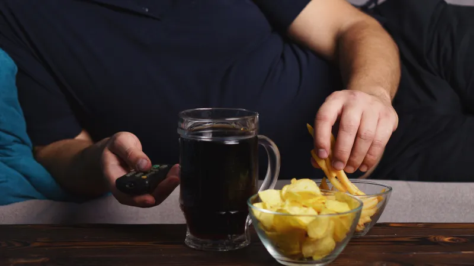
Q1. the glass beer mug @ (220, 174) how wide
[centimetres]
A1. 11.1 centimetres

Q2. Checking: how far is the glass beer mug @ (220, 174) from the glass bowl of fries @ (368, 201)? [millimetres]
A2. 188 millimetres

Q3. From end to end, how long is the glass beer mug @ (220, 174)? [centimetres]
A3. 16.6 centimetres

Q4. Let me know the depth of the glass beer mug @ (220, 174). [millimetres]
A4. 957 millimetres

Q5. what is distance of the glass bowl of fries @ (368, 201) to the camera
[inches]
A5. 39.7 inches

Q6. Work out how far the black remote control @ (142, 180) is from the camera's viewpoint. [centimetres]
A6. 106.1 centimetres

